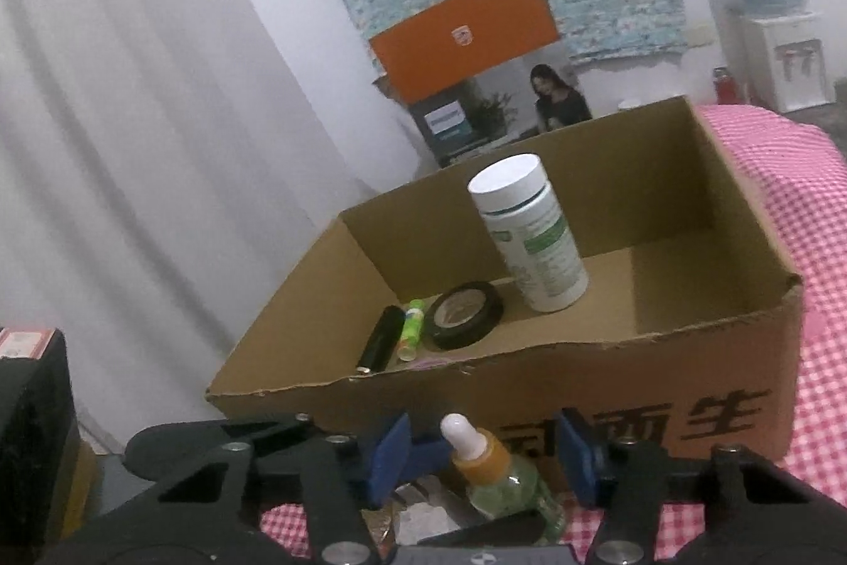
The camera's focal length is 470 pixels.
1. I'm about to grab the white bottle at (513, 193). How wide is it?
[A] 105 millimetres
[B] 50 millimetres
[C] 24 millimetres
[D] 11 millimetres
[B]
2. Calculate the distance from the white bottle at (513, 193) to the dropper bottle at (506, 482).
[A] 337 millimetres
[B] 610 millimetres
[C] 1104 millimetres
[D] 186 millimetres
[D]
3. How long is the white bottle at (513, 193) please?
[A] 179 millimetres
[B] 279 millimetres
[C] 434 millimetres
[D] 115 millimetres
[D]
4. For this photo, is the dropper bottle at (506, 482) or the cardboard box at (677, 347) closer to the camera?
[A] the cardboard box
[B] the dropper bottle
[A]
